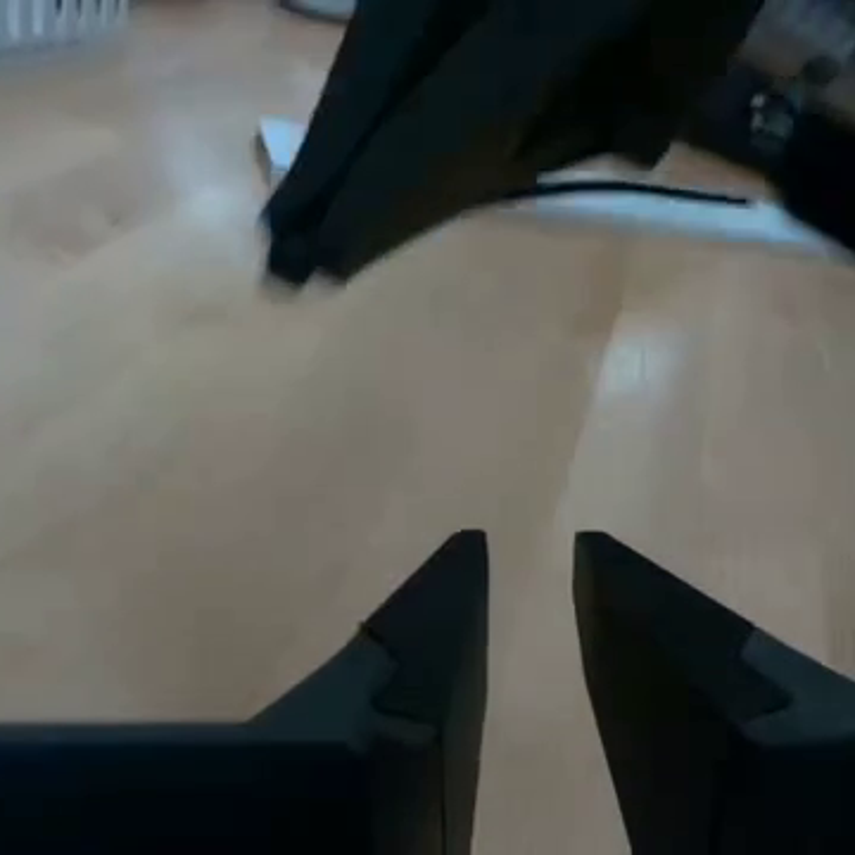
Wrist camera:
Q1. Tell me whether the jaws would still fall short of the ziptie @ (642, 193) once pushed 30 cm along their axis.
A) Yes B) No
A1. A

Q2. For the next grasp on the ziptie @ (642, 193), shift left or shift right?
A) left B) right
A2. B

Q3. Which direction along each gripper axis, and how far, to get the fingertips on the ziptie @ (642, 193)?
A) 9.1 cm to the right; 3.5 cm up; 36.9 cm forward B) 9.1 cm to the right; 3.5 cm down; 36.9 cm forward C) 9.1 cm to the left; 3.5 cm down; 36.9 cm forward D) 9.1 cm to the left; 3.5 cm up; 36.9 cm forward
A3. A

